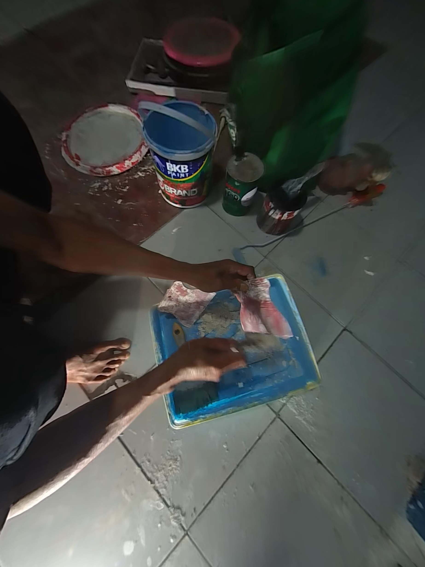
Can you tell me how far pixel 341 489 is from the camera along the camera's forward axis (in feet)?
1.37

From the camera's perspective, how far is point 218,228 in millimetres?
590

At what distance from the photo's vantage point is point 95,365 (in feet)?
1.48

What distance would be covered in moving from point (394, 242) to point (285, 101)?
0.52m

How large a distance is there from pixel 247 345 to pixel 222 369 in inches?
2.57

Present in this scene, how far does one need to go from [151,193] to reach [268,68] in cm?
42.8

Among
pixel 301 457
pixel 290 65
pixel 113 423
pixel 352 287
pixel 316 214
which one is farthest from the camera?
pixel 316 214

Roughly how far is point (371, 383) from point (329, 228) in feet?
1.53

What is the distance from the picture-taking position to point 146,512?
404 mm

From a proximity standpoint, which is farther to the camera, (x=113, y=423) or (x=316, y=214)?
(x=316, y=214)

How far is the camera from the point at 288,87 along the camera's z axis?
42.0 centimetres

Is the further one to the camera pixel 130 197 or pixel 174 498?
pixel 130 197

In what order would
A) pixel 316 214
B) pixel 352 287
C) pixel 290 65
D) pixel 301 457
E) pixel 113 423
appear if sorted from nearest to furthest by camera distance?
pixel 113 423 < pixel 290 65 < pixel 301 457 < pixel 352 287 < pixel 316 214

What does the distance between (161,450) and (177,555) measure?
0.625ft

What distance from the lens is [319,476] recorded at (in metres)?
0.42

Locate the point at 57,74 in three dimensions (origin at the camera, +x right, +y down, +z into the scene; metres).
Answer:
(-0.655, -0.885, 0.775)

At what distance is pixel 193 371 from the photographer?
30.8 cm

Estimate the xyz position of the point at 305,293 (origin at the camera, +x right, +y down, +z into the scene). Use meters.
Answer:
(0.273, 0.030, 0.539)

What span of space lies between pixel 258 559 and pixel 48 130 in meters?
1.38

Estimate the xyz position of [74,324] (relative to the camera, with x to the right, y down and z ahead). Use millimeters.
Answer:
(-337, 100, 447)

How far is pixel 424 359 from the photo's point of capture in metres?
0.49

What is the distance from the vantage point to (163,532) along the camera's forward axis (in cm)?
39.4

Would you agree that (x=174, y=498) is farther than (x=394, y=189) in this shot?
No
